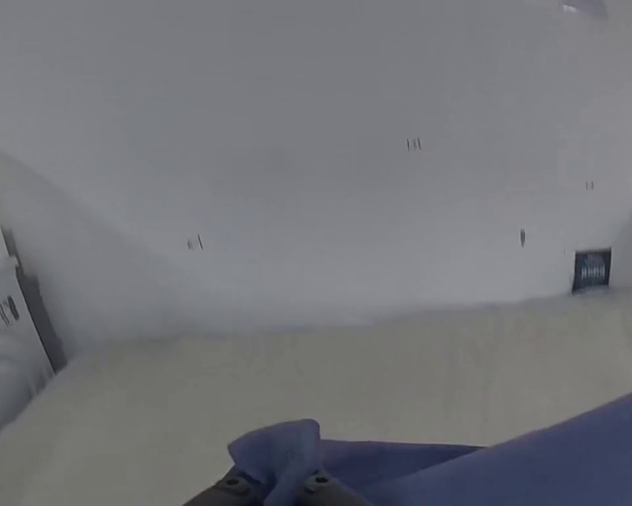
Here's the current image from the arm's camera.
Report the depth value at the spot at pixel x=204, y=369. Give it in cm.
83.1 centimeters.
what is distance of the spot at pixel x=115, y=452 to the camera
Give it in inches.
22.0 inches.
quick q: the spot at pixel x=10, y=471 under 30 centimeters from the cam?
No.
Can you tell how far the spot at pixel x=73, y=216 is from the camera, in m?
1.007 meters.
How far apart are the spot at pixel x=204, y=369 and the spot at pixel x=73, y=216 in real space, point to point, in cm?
66.2 centimeters.
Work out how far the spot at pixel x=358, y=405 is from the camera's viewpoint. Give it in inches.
26.2 inches.
